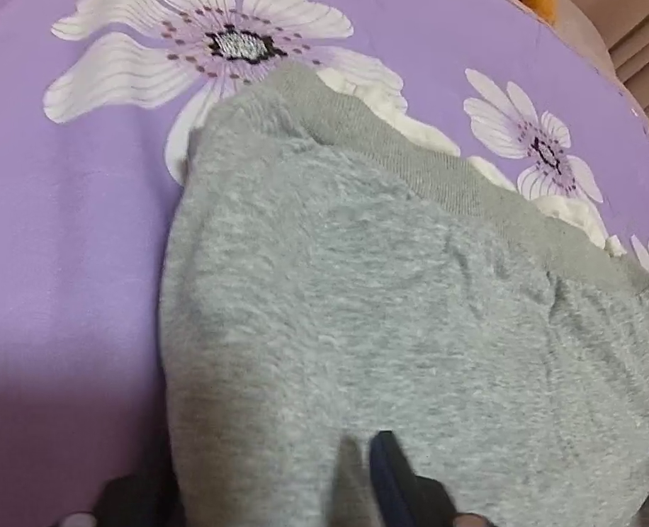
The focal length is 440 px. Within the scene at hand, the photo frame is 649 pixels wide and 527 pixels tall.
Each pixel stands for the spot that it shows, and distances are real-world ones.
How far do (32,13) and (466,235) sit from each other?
10.78 inches

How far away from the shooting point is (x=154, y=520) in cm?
7.7

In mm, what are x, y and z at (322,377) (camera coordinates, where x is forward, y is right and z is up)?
(124, 0, -33)

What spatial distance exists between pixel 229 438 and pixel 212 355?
0.070 ft

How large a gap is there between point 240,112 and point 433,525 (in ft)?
0.51

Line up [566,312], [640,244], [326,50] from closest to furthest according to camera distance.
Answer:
[566,312], [326,50], [640,244]

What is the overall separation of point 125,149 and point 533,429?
216 mm

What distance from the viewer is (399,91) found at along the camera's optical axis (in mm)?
309

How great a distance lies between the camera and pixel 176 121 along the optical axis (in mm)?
193

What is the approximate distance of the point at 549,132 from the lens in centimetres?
45.9

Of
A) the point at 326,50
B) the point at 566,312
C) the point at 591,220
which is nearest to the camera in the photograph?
the point at 566,312

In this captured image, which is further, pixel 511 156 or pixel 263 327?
pixel 511 156

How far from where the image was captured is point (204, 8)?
25.8cm

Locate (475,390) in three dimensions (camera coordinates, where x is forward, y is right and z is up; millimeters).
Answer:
(161, 61, -49)

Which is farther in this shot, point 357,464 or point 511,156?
point 511,156

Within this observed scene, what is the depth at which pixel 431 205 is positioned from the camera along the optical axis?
196 mm

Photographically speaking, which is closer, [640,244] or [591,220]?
[591,220]

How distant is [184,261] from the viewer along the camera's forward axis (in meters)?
0.12

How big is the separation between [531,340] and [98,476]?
0.639 ft

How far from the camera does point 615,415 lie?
0.20 metres

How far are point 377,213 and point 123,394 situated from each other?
118mm

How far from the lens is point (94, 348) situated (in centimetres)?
12.4

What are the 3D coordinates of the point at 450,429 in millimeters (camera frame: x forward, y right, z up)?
(148, 48, -60)
